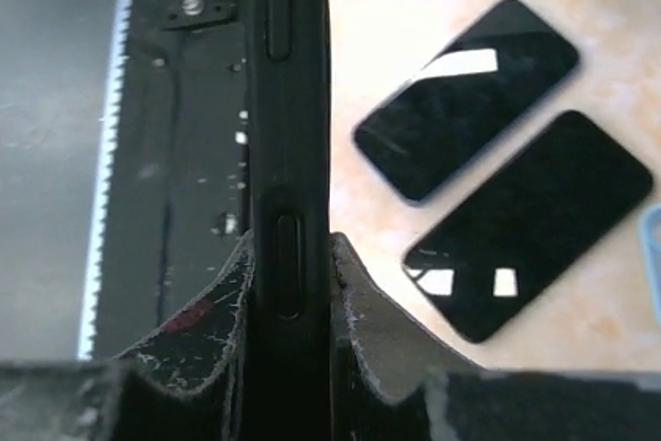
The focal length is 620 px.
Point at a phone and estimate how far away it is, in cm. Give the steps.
Location: (517, 233)
Edges: (435, 307), (617, 144)
Size in pixels = √((617 - 435)² + (307 - 144)²) = 244 px
Real size ≈ 14.6 cm
Depth = focal length × real size / size in pixels = 620 × 14.6 / 244 = 37.1 cm
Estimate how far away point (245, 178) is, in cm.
44.6
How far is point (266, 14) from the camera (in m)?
0.087
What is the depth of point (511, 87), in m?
0.394
